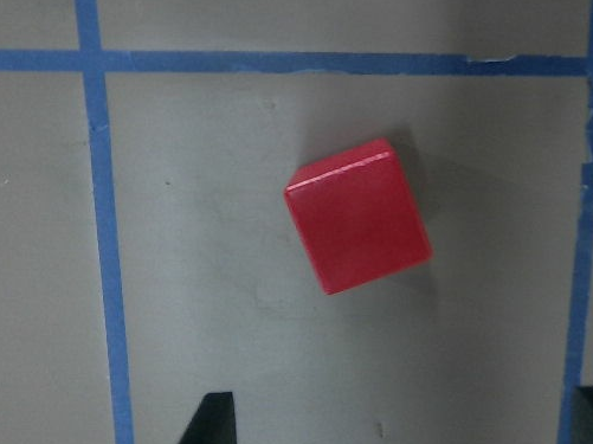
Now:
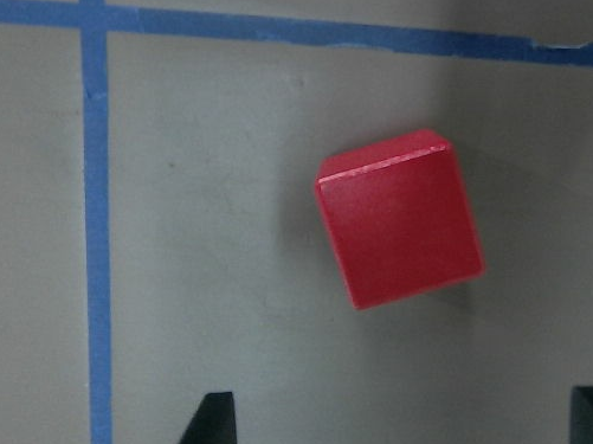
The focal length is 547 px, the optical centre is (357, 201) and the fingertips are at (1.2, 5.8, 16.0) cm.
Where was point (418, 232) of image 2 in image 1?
[372, 226]
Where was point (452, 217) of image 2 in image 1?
[399, 211]
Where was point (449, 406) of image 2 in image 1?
[423, 379]
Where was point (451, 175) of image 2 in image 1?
[397, 177]
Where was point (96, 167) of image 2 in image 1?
[103, 188]
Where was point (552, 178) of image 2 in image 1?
[495, 173]
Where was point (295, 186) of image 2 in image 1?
[273, 194]
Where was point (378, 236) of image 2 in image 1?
[339, 232]
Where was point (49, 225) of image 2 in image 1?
[66, 241]
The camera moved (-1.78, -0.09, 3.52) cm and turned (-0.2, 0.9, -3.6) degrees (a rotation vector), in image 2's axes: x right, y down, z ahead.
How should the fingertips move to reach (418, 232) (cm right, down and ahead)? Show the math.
Match in image 1: (372, 226)
Lens distortion: small
Corrected for the turn = (372, 226) rotated by (0.2, -0.9, 3.6) degrees = (362, 225)
Disparity in x = 362 - 418 = -56 px
Pixels from centre = 362 - 357 = 5 px
Depth = (focal length · move right - pixels from centre · move ahead) / disparity = (547 · (-1.78) - 5 · 3.52) / (-56) = (-973.66 - 17.6) / (-56) = -991.26 / (-56) = 17.7 cm
Right of the camera = (x - centre x) · depth / focal length = (418 - 357) · 17.7 / 547 = 2.0 cm
Down from the camera = (y - centre y) · depth / focal length = (232 - 201) · 17.7 / 547 = 1.0 cm
Offset = (right, down, depth) - fingertips = (2.0, 1.0, 17.7) - (1.2, 5.8, 16.0) = (0.8, -4.8, 1.7) cm
Would closing now pinch that exact spot? no
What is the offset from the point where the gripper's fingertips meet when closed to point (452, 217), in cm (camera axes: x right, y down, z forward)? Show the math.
Match in image 1: (399, 211)
Lens distortion: small
Corrected for the turn = (399, 211) rotated by (0.2, -0.9, 3.6) degrees = (390, 211)
Disparity in x = 390 - 452 = -62 px
Pixels from centre = 390 - 357 = 33 px
Depth = (focal length · move right - pixels from centre · move ahead) / disparity = (547 · (-1.78) - 33 · 3.52) / (-62) = (-973.66 - 116.16) / (-62) = -1089.82 / (-62) = 17.6 cm
Right of the camera = (x - centre x) · depth / focal length = (452 - 357) · 17.6 / 547 = 3.1 cm
Down from the camera = (y - centre y) · depth / focal length = (217 - 201) · 17.6 / 547 = 0.5 cm
Offset = (right, down, depth) - fingertips = (3.1, 0.5, 17.6) - (1.2, 5.8, 16.0) = (1.9, -5.3, 1.6) cm
Would closing now pinch that exact spot? no
